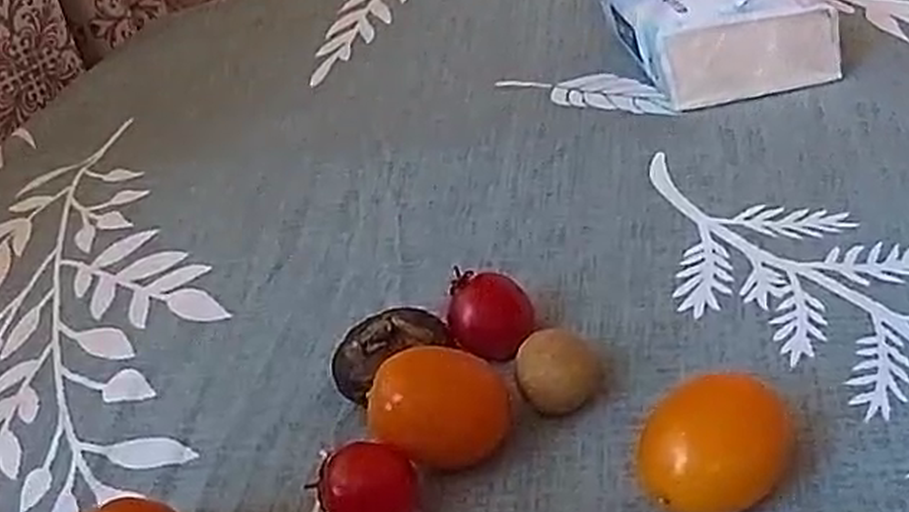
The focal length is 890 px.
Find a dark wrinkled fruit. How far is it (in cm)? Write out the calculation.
Position in the image: (402, 326)
Edge pixels: (334, 381), (434, 313)
Size in the image = √((434 - 334)² + (381 - 313)²) = 121 px
Physical size ≈ 4.0 cm
Distance = focal length × physical size / size in the image = 890 × 4.0 / 121 = 29.4 cm
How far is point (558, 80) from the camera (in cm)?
45.8
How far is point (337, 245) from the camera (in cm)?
37.8
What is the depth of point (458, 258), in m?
0.352
